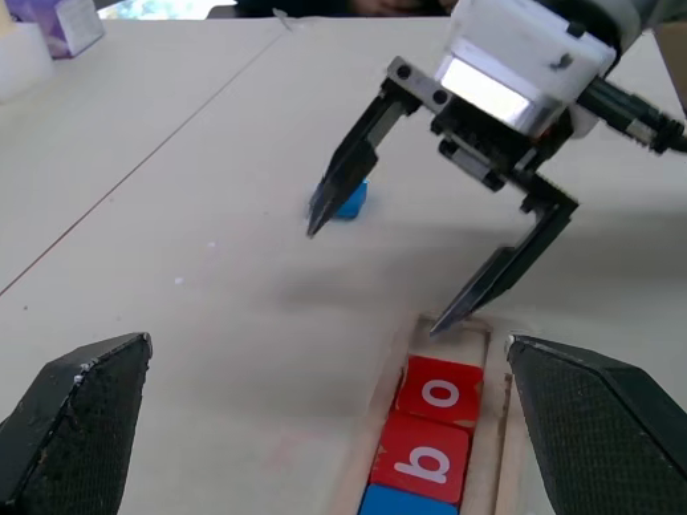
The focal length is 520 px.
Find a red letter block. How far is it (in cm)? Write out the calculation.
Pixel: (421, 459)
Endpoints: (379, 445), (464, 468)
Size in pixels = √((464 − 379)² + (468 − 445)²) = 88 px
True size ≈ 3.1 cm
Depth = focal length × true size ÷ size in pixels = 520 × 3.1 ÷ 88 = 18.3 cm
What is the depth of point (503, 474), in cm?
19.0
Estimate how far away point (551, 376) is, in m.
0.086
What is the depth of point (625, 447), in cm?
6.8
